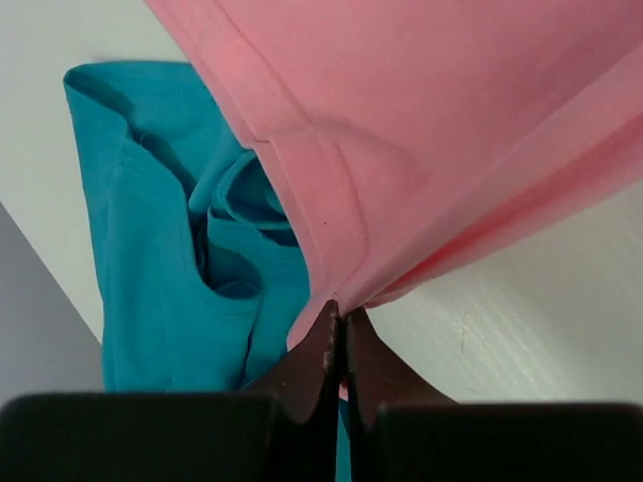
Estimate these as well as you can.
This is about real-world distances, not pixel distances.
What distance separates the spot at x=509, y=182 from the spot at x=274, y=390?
Roughly 12.3 cm
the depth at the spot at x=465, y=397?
Roughly 21.3 cm
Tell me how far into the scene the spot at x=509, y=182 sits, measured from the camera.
Roughly 16.7 cm
